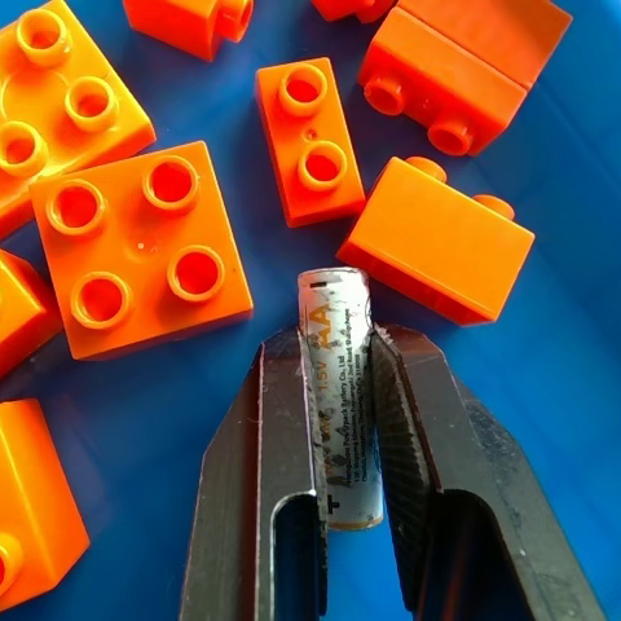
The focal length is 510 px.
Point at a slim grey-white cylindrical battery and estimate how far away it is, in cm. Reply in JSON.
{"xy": [335, 317], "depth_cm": 8.7}
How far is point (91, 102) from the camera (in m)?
0.097
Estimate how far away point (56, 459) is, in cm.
9.7
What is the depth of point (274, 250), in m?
0.109
